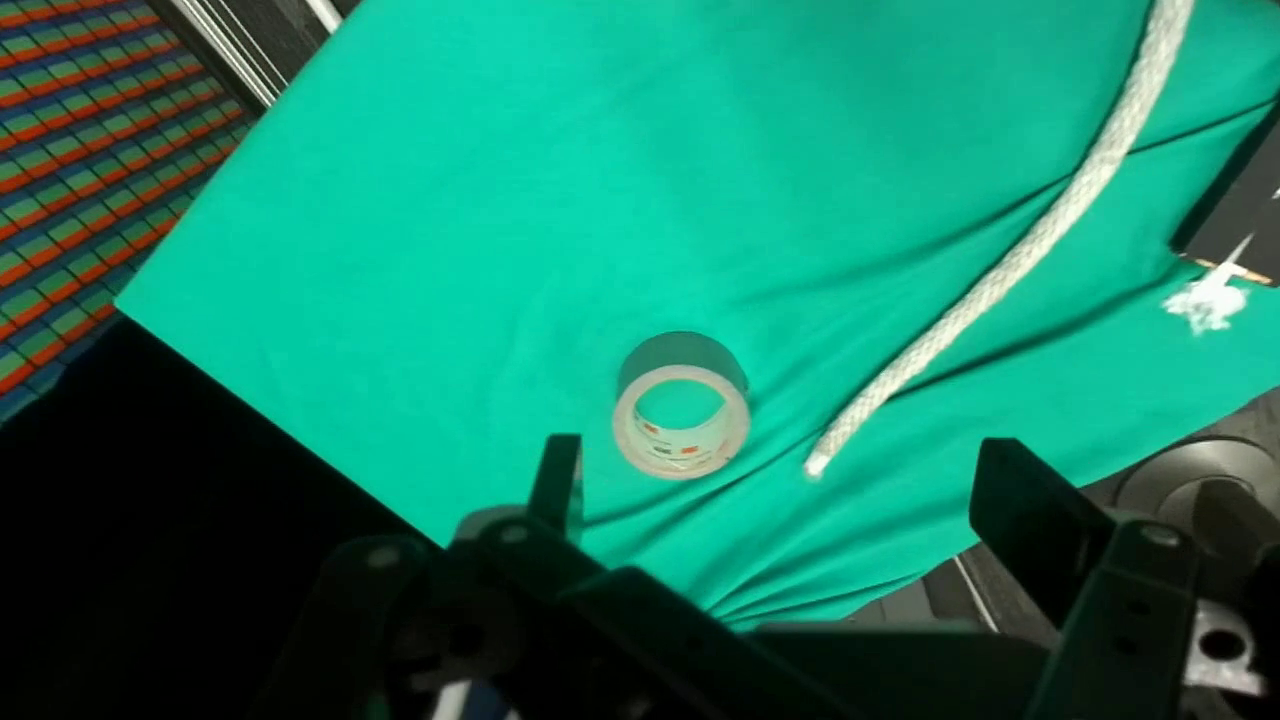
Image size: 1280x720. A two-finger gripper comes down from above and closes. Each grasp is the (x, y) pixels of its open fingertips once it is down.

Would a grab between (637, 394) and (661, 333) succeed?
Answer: No

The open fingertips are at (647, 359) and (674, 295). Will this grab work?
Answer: No

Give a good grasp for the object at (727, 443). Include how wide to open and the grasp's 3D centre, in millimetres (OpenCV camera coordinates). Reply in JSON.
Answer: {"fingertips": [[708, 404], [760, 405]], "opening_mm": 38, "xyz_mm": [66, 30, 538]}

